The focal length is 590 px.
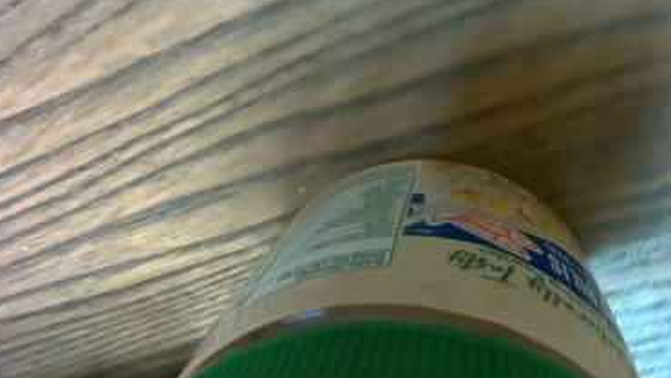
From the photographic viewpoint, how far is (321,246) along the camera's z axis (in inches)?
3.32

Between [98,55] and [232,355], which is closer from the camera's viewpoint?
[232,355]

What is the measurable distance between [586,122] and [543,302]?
4.9 centimetres

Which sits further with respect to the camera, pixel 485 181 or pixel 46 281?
pixel 46 281

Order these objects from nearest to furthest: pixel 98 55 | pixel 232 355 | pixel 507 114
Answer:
pixel 232 355 → pixel 507 114 → pixel 98 55

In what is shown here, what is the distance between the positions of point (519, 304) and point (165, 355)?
0.371ft

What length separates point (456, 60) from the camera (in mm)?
111

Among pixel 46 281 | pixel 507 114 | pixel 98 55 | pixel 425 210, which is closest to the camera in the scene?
pixel 425 210

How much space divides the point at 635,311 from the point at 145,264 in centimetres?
11.3

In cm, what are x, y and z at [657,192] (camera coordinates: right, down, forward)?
(6.2, 0.1, 10.6)

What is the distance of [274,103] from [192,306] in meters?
0.057

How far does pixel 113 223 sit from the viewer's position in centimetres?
14.8

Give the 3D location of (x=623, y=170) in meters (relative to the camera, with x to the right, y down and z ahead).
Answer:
(0.056, -0.004, 0.107)

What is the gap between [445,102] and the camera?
11.4 centimetres

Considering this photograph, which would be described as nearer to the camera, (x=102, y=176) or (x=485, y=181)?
(x=485, y=181)

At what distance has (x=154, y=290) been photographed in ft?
0.494

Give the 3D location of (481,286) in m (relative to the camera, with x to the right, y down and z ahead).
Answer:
(0.018, 0.012, 0.070)

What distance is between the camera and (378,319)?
0.211 feet

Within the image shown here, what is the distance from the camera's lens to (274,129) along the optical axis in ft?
0.417

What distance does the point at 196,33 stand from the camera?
4.94 inches

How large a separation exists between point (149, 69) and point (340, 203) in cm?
5.6

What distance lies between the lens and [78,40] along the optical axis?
0.134m
